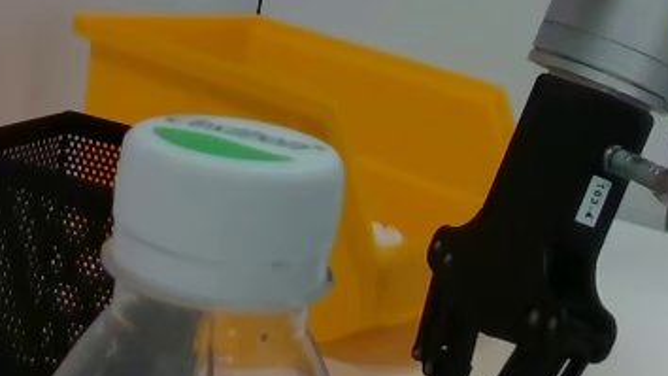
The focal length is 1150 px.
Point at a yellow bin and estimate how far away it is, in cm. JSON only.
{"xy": [419, 131], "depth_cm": 64.3}
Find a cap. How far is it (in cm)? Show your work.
Position in the image: (225, 201)
Edges: (115, 194), (335, 229)
Size in pixels = sqrt((335 - 115)^2 + (229 - 194)^2) = 223 px
Physical size: about 2.9 cm
Depth = focal length * physical size / size in pixels = 1150 * 2.9 / 223 = 15.0 cm
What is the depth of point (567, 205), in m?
0.417
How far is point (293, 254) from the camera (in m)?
0.145
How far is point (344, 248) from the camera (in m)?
0.510
